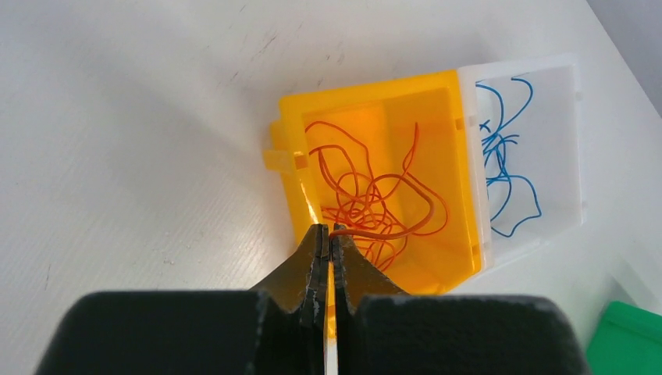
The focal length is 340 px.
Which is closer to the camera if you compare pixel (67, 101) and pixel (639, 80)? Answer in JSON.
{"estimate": "pixel (67, 101)"}

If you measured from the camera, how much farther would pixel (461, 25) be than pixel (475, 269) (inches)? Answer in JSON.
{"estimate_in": 3.1}

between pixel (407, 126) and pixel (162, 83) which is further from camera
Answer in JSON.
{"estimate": "pixel (407, 126)"}

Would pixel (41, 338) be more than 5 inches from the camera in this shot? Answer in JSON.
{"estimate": true}

